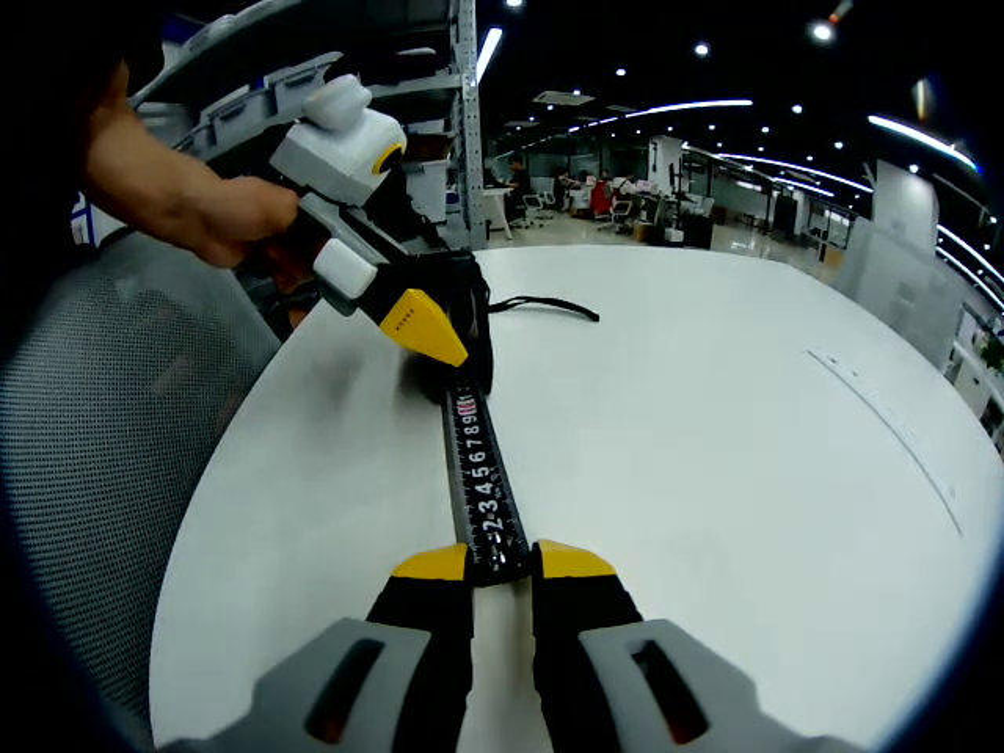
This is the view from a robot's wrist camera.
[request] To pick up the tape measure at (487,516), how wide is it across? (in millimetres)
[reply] ~26 millimetres
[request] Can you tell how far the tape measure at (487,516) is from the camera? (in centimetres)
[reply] ~12.7 centimetres
